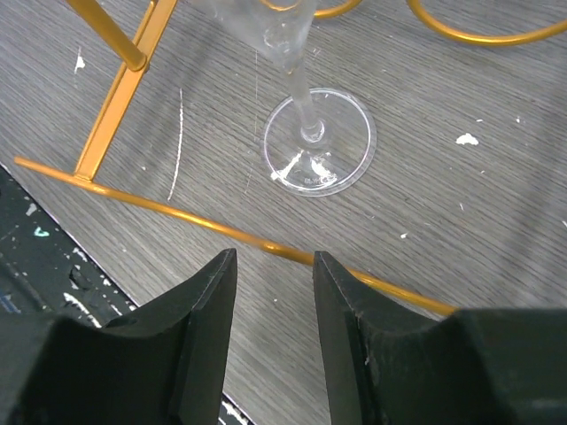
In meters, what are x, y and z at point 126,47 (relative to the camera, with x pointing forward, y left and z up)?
(0.179, 0.079, 0.088)

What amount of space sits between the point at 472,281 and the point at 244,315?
0.396 ft

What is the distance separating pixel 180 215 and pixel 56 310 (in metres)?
0.104

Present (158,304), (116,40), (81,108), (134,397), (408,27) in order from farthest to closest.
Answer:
1. (81,108)
2. (408,27)
3. (116,40)
4. (158,304)
5. (134,397)

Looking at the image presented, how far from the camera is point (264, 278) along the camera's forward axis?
0.198 m

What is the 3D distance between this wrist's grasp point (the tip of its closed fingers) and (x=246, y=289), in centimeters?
5.7

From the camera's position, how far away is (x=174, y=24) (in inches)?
9.98

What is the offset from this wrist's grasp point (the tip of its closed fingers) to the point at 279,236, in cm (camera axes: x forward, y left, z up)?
(5.2, -0.3, 0.6)

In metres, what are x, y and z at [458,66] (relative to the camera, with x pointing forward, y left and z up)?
(0.197, -0.103, 0.085)

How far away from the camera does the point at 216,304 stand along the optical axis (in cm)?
10.3

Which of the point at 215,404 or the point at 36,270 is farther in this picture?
the point at 36,270

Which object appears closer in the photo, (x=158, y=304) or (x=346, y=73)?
(x=158, y=304)

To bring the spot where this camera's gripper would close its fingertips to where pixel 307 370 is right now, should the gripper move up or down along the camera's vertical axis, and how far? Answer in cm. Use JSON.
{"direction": "down", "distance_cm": 6.3}

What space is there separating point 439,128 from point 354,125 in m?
0.047

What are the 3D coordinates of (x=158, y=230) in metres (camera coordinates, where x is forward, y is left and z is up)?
(0.221, 0.077, -0.009)

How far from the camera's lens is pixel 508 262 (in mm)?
170

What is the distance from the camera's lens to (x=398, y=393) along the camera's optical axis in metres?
0.054

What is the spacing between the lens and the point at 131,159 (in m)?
0.237

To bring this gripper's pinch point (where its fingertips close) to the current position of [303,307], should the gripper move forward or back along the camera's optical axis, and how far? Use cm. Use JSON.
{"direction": "forward", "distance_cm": 4.0}

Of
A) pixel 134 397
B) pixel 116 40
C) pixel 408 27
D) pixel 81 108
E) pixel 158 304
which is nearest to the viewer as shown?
pixel 134 397

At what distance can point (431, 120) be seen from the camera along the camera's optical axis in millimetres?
194

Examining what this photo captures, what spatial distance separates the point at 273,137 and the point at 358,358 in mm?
167

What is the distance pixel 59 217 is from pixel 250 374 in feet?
0.559

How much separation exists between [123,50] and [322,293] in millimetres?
161

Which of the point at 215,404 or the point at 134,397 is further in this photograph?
the point at 215,404

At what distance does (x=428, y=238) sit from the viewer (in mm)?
182

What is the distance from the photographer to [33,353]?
0.107 ft
